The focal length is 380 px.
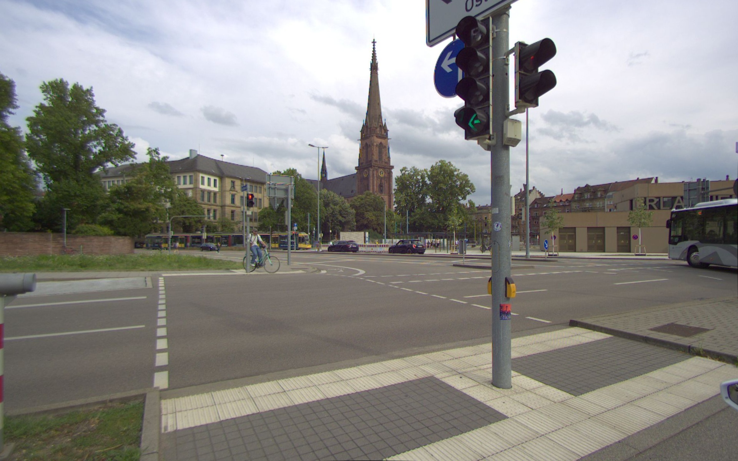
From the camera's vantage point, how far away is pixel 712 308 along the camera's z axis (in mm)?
6945

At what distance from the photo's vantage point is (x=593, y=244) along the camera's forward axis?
1745 inches

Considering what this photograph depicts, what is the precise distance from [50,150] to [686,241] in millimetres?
79492

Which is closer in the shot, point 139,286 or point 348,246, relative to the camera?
point 139,286

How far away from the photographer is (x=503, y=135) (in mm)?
3573

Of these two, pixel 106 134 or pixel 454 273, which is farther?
pixel 106 134

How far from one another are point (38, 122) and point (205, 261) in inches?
1989

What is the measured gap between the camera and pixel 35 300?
24.6 ft

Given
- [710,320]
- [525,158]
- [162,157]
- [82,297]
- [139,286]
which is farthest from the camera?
[162,157]

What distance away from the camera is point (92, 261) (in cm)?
1575

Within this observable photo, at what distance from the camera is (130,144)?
54182 millimetres

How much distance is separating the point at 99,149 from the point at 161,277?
175 ft

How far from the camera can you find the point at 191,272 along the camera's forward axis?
42.6ft

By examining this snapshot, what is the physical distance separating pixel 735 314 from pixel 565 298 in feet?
9.10

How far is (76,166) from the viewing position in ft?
171

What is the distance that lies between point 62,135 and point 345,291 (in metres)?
59.9

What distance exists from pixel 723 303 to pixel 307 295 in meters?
8.56

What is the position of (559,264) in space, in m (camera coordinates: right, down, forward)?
(8.76, 1.40, 17.69)

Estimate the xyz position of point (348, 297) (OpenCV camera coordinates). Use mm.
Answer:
(-511, 1369, 8458)

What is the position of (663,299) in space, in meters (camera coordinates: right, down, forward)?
(6.73, 1.46, 8.72)

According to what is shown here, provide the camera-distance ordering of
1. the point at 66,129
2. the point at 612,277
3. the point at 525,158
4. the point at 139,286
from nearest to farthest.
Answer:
1. the point at 139,286
2. the point at 612,277
3. the point at 525,158
4. the point at 66,129

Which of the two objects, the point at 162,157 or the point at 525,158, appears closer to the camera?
the point at 525,158

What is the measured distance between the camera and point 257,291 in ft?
29.7
